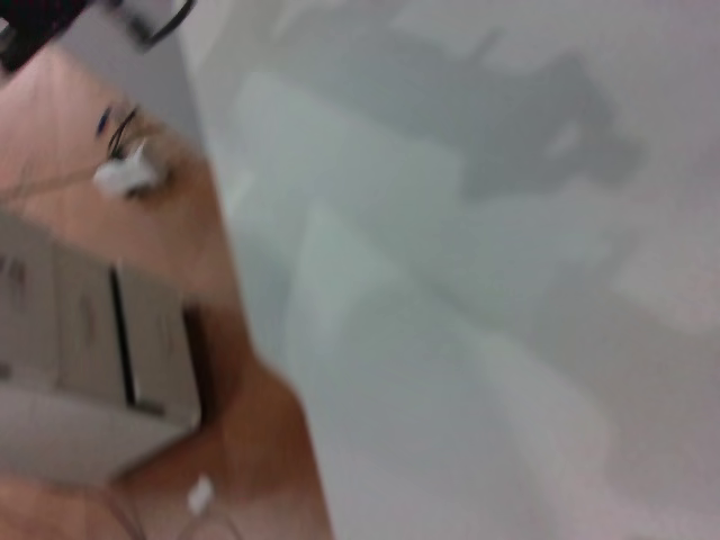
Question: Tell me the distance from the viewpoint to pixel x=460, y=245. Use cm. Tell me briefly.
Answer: Its depth is about 36.9 cm.

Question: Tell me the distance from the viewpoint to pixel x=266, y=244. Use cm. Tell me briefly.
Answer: Its depth is about 43.4 cm.

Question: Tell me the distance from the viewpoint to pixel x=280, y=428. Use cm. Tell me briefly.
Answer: Its depth is about 111.3 cm.

